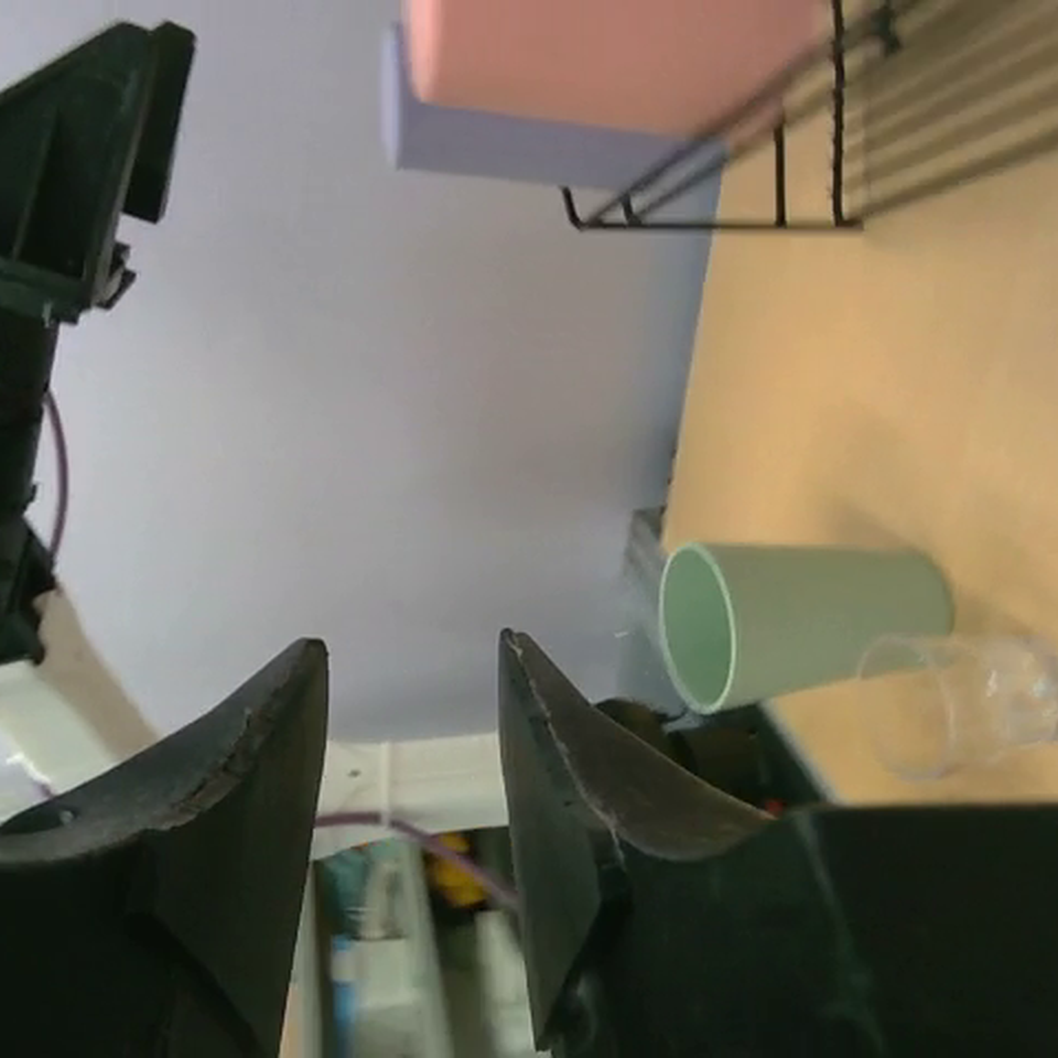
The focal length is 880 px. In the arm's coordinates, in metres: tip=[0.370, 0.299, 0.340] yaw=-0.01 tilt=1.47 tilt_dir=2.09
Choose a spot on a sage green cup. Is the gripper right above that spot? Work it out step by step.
Sage green cup: pixel (759, 622)
Spot straight below the gripper: right of the image
Offset right in the image ≈ -0.224 m
Offset up in the image ≈ 0.018 m
Image right, in the arm's axes = (cos(yaw), sin(yaw)) = (cos(-0.01), sin(-0.01)) = (1.000, -0.010)
Image up, in the arm's axes = (-sin(yaw), cos(yaw)) = (0.010, 1.000)
Move = offset right × image right + offset up × image up = -0.224 × (1.000, -0.010) + 0.018 × (0.010, 1.000) = (-0.224, 0.020) m
New position = tip + move = (0.370, 0.299) + (-0.224, 0.020) = (0.146, 0.319) m
Length of the move = √((-0.224)² + 0.020²) = 0.225 m
Lined up (within 0.02 m)? 0.225 ≥ 0.02, so no
